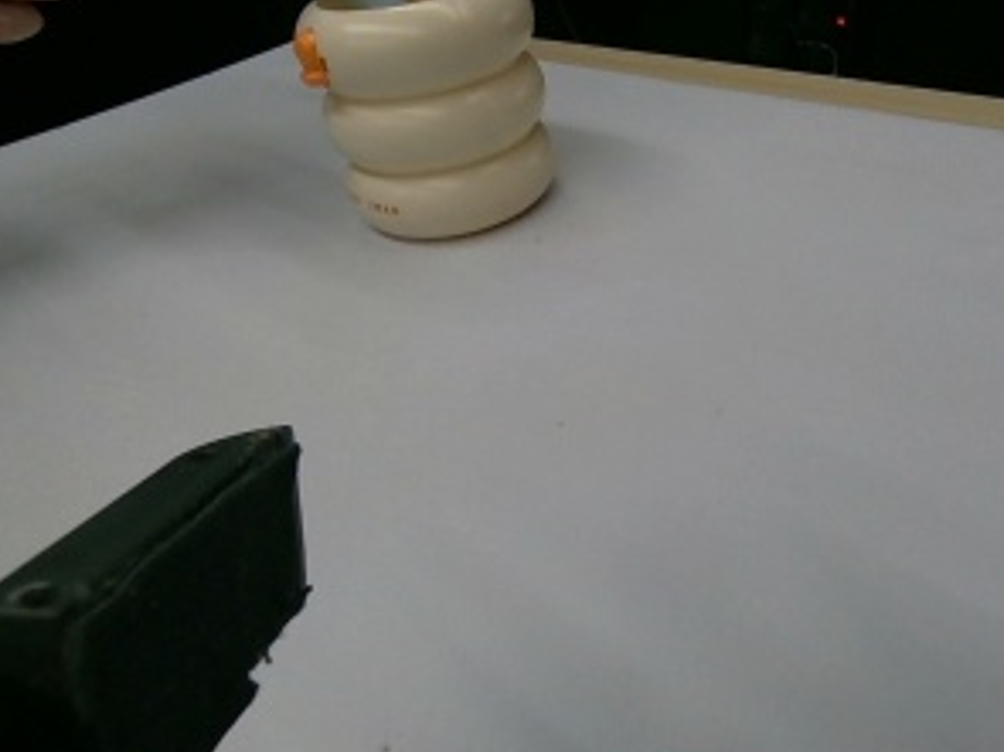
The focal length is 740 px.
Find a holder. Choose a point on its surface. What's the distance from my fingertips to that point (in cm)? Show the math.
Where the fingertips would meet: pixel (646, 437), depth ≈ 11.2 cm
Holder: pixel (433, 124), depth ≈ 30.8 cm
Ahead = object depth - fingertip depth = 30.8 - 11.2 = 19.6 cm
Right of the fingertips ≈ -7.3 cm
Down from the fingertips ≈ -11.9 cm
Straight-line distance = sqrt(ahead^2 + right^2 + down^2) = sqrt(19.6^2 + (-7.3)^2 + (-11.9)^2) = 24.1 cm
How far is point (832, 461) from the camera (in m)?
0.216
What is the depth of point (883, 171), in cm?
34.6
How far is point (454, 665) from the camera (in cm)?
18.2
